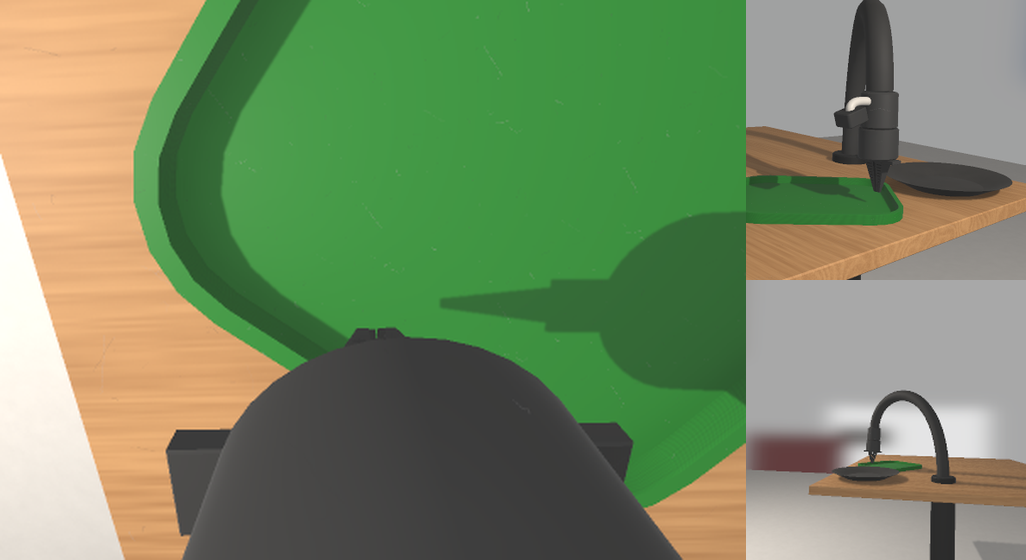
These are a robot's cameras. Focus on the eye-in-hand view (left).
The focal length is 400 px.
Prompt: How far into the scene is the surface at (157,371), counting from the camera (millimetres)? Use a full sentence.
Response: Relative to the camera, the surface at (157,371) sits at a depth of 173 mm.

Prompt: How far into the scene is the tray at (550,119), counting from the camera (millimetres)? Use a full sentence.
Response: Relative to the camera, the tray at (550,119) sits at a depth of 134 mm.

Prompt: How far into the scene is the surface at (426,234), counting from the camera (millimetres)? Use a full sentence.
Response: Relative to the camera, the surface at (426,234) sits at a depth of 149 mm.

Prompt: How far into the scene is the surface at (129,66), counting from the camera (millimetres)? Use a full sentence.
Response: Relative to the camera, the surface at (129,66) sits at a depth of 124 mm.

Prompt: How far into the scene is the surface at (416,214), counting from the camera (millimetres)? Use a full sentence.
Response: Relative to the camera, the surface at (416,214) sits at a depth of 146 mm.

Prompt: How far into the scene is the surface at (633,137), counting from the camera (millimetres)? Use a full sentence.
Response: Relative to the camera, the surface at (633,137) sits at a depth of 138 mm.

